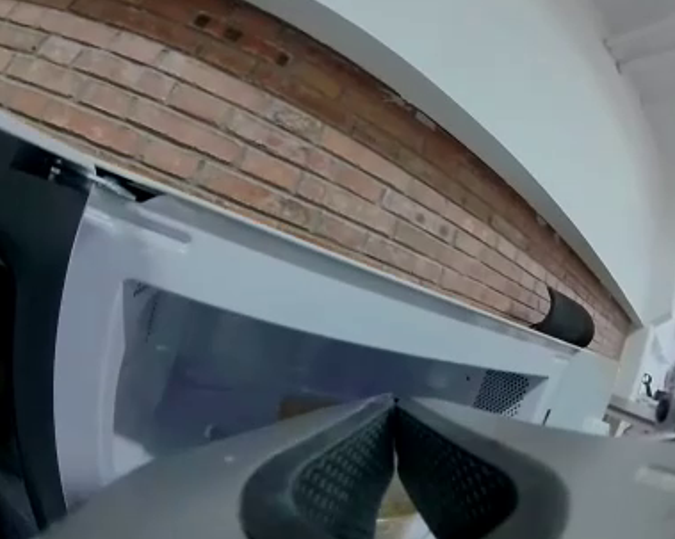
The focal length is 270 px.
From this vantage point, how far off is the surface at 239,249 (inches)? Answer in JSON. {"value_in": 3.6}
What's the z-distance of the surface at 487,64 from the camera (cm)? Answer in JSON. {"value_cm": 50.0}
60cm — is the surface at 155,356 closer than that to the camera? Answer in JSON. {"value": true}
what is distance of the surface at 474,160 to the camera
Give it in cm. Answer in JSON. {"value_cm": 67.8}
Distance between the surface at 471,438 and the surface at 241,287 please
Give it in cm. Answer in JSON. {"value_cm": 8.9}
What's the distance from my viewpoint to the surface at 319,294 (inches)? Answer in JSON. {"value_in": 4.0}
